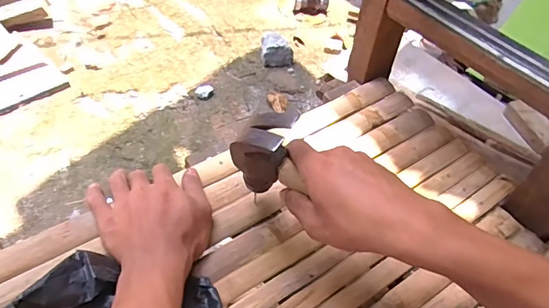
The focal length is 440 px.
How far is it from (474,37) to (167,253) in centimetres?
37.4

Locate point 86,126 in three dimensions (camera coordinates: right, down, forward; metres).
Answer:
(-0.491, -0.071, 1.142)

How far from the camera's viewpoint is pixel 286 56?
4.385 ft

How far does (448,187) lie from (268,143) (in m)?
0.267

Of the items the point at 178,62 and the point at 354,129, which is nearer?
the point at 354,129

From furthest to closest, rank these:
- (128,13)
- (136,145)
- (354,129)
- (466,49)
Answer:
(128,13) > (136,145) > (354,129) > (466,49)

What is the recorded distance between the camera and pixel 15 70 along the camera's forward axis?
121.8 centimetres

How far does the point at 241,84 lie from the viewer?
1299 mm

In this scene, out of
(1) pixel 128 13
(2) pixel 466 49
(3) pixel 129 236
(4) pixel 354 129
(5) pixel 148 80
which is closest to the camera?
(3) pixel 129 236

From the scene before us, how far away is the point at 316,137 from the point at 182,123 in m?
0.693

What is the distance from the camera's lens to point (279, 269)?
16.50 inches

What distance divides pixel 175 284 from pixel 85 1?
147.5cm

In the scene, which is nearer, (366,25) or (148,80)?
(366,25)

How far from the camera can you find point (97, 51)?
133.6 centimetres

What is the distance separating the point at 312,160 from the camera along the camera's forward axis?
0.342 m

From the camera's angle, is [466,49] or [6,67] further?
[6,67]

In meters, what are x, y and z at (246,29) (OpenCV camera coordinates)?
(-0.095, -0.422, 1.482)

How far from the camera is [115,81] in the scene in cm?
127.0

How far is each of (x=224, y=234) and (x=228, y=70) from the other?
0.953 m

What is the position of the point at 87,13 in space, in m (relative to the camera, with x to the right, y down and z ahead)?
(-0.636, -0.479, 1.488)

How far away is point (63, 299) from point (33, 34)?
1275 mm

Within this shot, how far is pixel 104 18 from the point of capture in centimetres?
143.4

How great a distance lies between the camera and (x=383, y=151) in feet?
1.745
